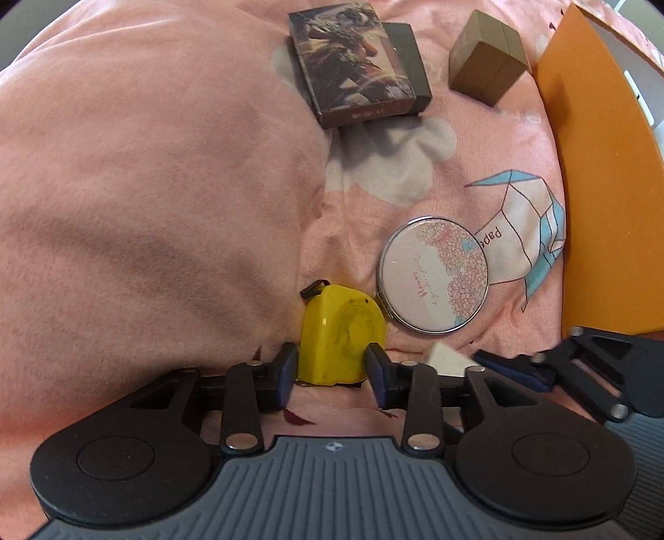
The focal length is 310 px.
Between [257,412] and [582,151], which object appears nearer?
[257,412]

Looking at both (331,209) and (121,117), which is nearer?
(121,117)

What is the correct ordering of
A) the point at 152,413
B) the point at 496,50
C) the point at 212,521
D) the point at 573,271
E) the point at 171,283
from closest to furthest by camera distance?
1. the point at 212,521
2. the point at 152,413
3. the point at 171,283
4. the point at 496,50
5. the point at 573,271

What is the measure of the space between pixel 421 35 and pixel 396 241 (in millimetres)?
199

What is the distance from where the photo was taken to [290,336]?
0.145 m

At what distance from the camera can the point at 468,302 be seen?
0.179 meters

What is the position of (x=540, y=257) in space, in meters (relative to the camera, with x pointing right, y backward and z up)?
(0.146, -0.182, 0.014)

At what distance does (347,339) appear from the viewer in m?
0.147

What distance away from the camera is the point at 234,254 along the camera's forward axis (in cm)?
11.3

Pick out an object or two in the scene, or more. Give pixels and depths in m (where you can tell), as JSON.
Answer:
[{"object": "orange board", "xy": [601, 187]}, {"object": "brown box", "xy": [488, 56], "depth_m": 0.163}, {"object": "round floral compact mirror", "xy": [434, 273]}, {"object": "yellow tape measure", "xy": [342, 337], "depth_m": 0.145}, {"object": "dark box", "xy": [353, 62], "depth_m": 0.153}]

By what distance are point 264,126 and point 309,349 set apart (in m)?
0.105

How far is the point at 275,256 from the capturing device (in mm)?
135

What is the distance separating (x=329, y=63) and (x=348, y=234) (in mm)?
106

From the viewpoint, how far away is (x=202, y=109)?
0.098 metres

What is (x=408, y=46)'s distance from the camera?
178mm

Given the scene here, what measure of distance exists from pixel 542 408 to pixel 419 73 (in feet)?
0.700

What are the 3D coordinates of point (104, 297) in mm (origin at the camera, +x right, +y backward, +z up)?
(-64, -69, -6)

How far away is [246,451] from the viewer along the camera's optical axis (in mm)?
57
